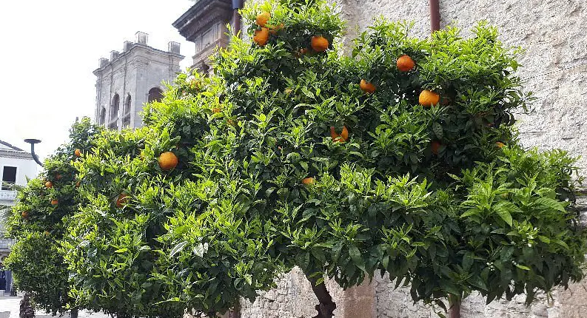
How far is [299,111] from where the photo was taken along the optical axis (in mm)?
3807

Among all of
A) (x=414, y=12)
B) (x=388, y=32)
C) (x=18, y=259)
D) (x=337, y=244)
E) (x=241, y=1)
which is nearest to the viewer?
(x=337, y=244)

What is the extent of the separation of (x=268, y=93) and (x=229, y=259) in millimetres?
1314

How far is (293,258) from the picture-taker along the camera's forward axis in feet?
11.1

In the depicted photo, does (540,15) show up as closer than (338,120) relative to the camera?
No

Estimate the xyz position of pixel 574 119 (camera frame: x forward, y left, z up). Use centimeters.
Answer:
(558, -303, 43)

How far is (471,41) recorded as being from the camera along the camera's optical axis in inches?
149

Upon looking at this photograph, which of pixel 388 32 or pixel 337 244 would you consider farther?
pixel 388 32

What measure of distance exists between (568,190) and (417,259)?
4.41ft

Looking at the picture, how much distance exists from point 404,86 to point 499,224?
4.15ft

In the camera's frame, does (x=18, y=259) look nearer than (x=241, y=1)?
Yes

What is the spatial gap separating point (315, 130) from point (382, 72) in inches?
29.1

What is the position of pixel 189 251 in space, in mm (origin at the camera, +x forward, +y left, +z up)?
(3348, 672, -597)

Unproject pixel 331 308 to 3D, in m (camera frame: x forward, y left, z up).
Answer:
(4.36, -0.32, -1.26)

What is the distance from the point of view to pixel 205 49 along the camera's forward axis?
12521 millimetres

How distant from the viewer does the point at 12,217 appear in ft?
33.3

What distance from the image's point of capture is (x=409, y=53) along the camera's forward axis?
3.83 meters

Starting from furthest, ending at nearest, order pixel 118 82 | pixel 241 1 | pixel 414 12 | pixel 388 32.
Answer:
1. pixel 118 82
2. pixel 241 1
3. pixel 414 12
4. pixel 388 32

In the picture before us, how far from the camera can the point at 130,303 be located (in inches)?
161

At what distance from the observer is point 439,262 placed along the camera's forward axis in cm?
307

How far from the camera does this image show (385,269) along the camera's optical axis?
10.2 ft

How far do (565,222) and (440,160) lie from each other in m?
0.90

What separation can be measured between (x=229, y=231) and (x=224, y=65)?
4.73 ft
